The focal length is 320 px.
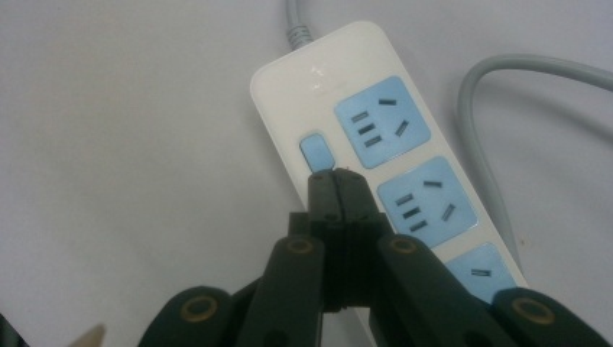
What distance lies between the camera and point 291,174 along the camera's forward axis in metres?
0.144

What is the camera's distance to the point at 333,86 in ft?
0.481

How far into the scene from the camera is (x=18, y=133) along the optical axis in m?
0.185

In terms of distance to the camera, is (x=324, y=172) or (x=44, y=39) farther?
(x=44, y=39)

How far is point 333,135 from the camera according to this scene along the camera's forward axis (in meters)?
0.144

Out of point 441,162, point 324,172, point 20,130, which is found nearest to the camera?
point 324,172

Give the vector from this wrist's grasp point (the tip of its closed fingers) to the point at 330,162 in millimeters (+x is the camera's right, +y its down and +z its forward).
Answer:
(2, -11, 30)

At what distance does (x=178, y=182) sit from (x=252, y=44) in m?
0.091

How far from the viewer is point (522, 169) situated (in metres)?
0.165

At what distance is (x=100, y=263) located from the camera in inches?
6.83

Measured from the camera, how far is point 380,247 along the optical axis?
0.071 metres

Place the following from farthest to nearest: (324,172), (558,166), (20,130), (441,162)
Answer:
(20,130)
(558,166)
(441,162)
(324,172)

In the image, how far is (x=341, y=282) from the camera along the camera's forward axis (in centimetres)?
8.0

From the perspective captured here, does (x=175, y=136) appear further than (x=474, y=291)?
Yes

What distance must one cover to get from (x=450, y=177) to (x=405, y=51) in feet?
0.265

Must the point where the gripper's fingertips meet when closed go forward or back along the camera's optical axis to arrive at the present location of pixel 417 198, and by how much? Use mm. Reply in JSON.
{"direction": "forward", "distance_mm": 25}

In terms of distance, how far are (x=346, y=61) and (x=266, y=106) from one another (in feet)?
0.141

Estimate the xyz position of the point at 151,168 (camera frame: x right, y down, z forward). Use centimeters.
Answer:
(-8.8, -0.3, 17.8)

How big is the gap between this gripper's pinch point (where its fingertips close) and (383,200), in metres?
0.037

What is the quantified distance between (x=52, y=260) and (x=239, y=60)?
155 mm

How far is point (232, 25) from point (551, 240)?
21.1 cm

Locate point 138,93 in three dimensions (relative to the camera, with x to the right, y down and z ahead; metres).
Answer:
(-0.099, -0.047, 0.184)

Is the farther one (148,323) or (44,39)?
(44,39)

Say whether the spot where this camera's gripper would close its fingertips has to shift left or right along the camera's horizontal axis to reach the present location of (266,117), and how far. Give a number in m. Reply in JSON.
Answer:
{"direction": "left", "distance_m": 0.027}

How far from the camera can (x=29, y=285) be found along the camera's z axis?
17.5 centimetres

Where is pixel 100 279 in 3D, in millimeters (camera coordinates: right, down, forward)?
(-114, 59, 173)
